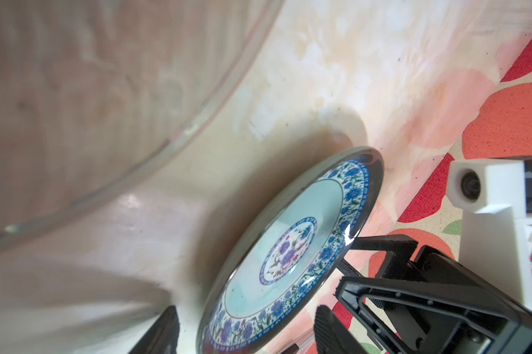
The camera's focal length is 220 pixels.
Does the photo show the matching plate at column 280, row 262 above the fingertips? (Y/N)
Y
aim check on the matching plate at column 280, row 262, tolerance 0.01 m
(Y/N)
N
